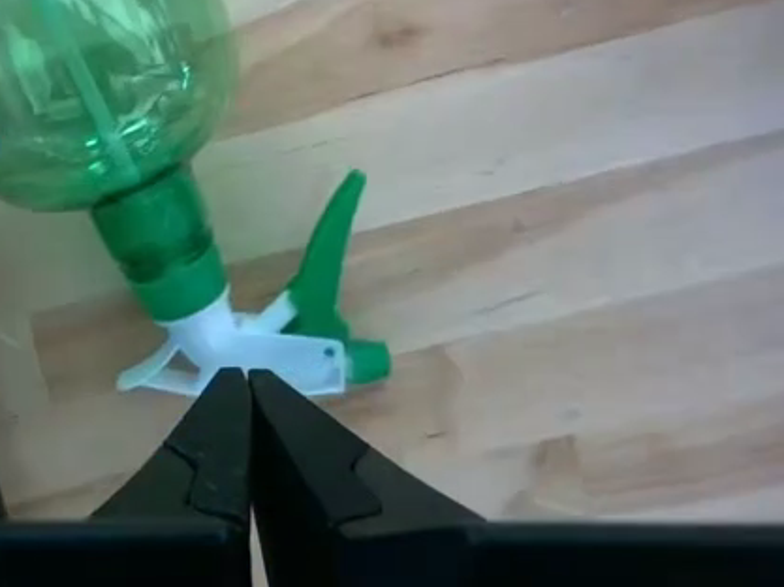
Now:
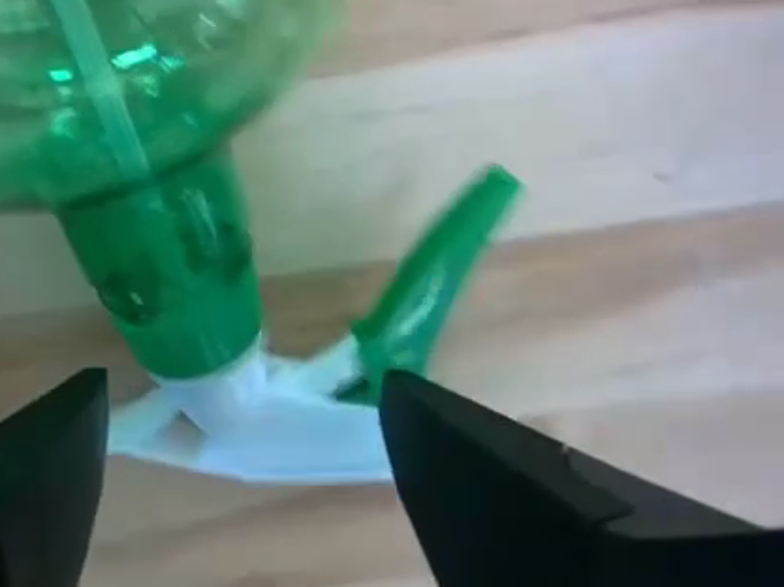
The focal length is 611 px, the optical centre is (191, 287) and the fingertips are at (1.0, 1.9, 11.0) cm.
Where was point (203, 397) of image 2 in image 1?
[192, 336]
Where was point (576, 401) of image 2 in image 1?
[461, 331]
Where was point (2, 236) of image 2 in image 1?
[53, 243]
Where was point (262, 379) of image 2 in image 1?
[231, 323]
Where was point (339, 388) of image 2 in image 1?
[282, 326]
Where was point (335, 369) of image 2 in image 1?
[278, 314]
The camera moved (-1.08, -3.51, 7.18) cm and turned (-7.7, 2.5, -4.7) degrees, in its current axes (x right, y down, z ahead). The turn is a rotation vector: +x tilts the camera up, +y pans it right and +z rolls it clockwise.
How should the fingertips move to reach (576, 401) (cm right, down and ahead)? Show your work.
Same point in image 1: (461, 331)
Lens distortion: small
Corrected for the turn = (461, 331) rotated by (7.7, -2.5, 4.7) degrees = (428, 269)
Disparity in x = 428 - 576 = -148 px
Pixels from centre = 428 - 191 = 237 px
Depth = (focal length · move right - pixels from centre · move ahead) / disparity = (611 · (-1.08) - 237 · 7.18) / (-148) = (-659.88 - 1701.66) / (-148) = -2361.54 / (-148) = 16.0 cm
Right of the camera = (x - centre x) · depth / focal length = (576 - 191) · 16.0 / 611 = 10.1 cm
Down from the camera = (y - centre y) · depth / focal length = (401 - 287) · 16.0 / 611 = 3.0 cm
Offset = (right, down, depth) - fingertips = (10.1, 3.0, 16.0) - (1.0, 1.9, 11.0) = (9.1, 1.1, 5.0) cm
Between the fingers? no
